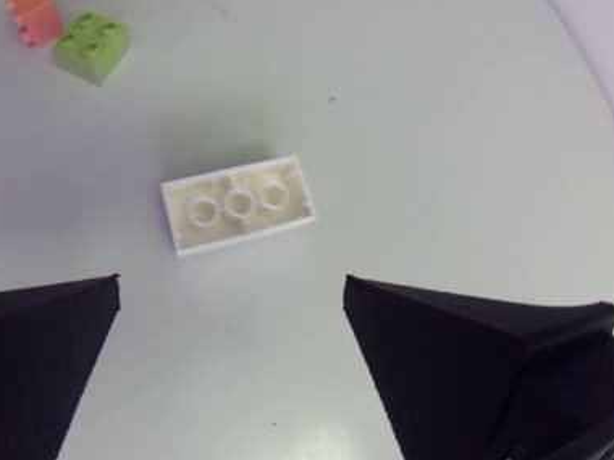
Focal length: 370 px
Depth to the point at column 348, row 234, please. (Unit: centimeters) Depth: 19.8 centimeters.
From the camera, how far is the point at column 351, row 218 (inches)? I'd estimate 7.9 inches.
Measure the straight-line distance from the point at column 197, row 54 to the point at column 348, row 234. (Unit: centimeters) Around 13.2 centimeters.
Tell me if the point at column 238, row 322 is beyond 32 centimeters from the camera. No
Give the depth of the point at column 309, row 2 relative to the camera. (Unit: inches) Estimated at 8.8 inches.
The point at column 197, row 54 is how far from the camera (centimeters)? That's 18.6 centimeters.
